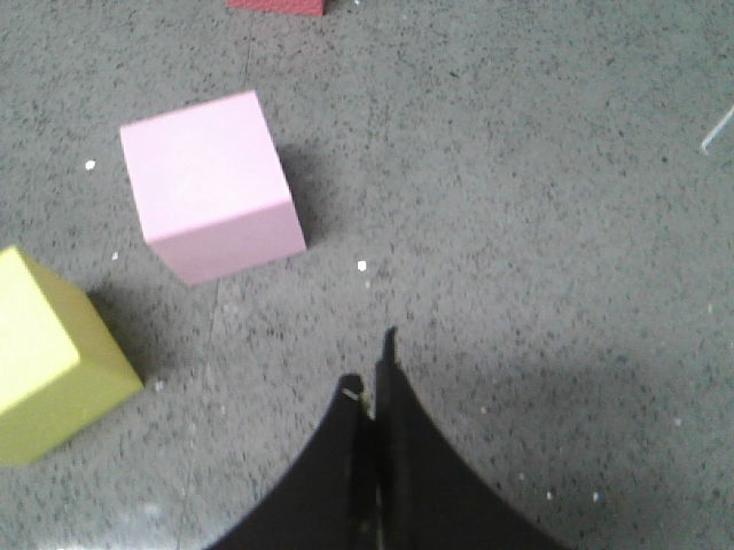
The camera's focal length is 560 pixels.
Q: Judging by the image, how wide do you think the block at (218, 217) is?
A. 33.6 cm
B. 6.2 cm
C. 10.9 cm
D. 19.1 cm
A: B.
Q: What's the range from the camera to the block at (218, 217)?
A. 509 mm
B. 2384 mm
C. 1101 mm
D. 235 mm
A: D.
